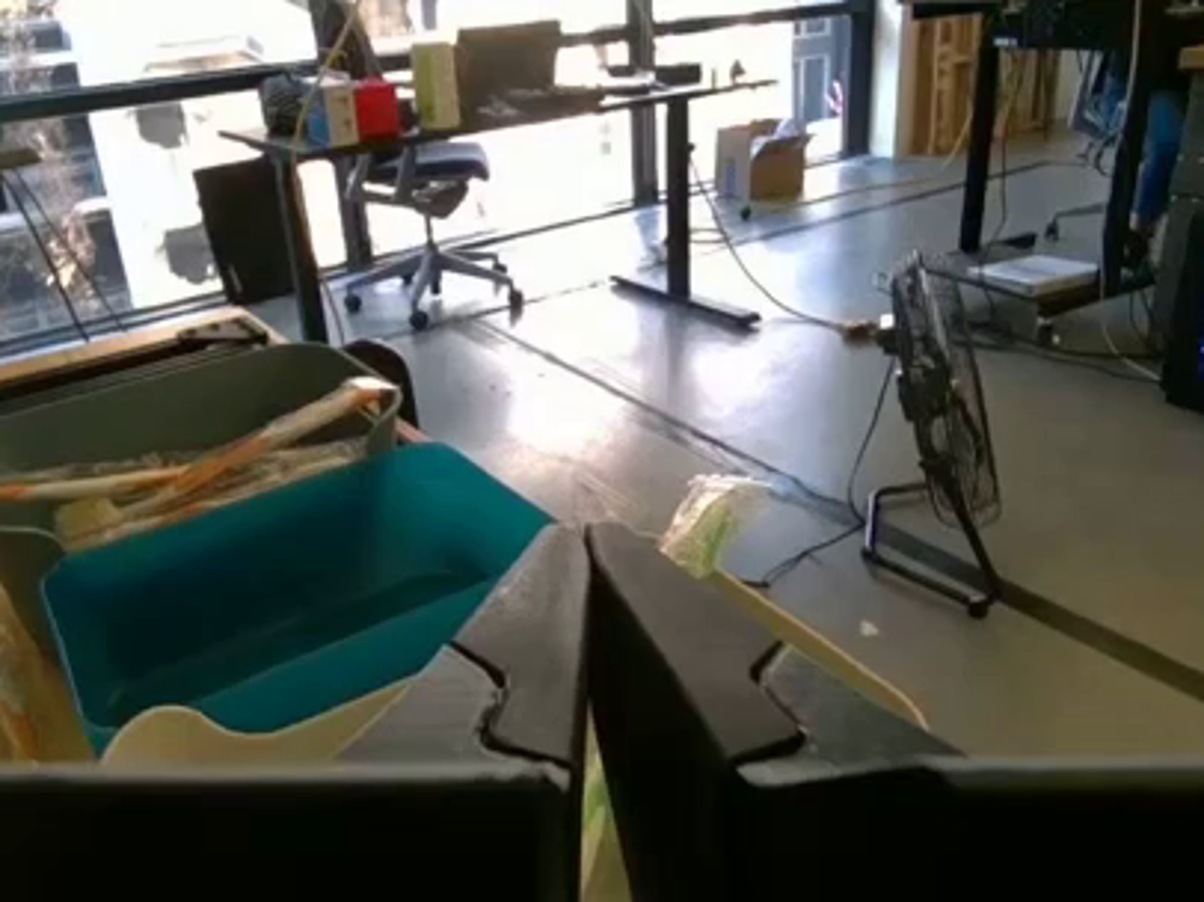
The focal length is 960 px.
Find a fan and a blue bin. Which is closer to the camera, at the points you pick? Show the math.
Fan: at (938, 378), depth ≈ 176.5 cm
Blue bin: at (259, 612), depth ≈ 43.6 cm
Compare the depths: 43.6 < 176.5
Answer: blue bin
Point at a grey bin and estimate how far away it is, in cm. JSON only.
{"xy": [206, 405], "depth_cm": 54.7}
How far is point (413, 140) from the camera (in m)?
2.359
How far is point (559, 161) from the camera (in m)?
4.186
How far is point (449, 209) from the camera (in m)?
3.394
